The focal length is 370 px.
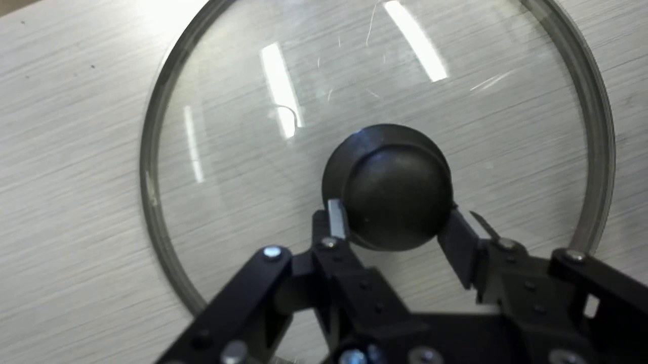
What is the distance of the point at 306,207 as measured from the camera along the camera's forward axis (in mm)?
204

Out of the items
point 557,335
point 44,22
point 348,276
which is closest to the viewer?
point 557,335

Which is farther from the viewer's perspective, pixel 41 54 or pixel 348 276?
pixel 41 54

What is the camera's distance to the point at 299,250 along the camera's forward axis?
0.680 ft

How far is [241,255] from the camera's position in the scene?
207 mm

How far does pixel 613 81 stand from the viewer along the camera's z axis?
0.199m

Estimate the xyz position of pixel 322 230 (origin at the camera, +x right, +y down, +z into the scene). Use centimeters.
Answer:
(-0.2, 1.8, 14.4)

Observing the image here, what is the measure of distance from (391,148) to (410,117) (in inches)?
2.06

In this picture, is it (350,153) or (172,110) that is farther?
(172,110)

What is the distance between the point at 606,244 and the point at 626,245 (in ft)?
0.039

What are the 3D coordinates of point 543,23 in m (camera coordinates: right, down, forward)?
(0.112, -0.083, 0.192)

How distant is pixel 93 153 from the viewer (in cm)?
19.5

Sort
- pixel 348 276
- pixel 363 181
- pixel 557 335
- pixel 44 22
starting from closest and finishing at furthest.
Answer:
pixel 557 335
pixel 348 276
pixel 363 181
pixel 44 22

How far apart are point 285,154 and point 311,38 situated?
2.42 inches

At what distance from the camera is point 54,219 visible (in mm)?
200

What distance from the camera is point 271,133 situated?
0.197 m

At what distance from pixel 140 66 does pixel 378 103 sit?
0.406 ft

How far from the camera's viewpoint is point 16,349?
210mm

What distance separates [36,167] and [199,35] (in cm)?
11.1

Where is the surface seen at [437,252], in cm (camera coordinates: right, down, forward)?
(6.3, 3.9, 21.0)

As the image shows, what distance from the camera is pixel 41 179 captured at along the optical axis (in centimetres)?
19.6

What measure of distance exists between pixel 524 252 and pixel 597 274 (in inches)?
0.79
